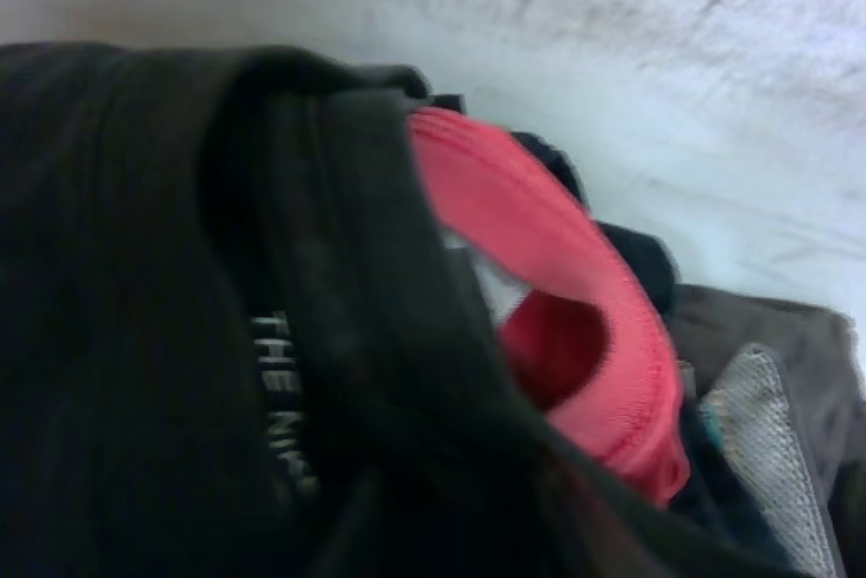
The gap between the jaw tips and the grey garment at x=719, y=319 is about one hundred twenty millimetres.
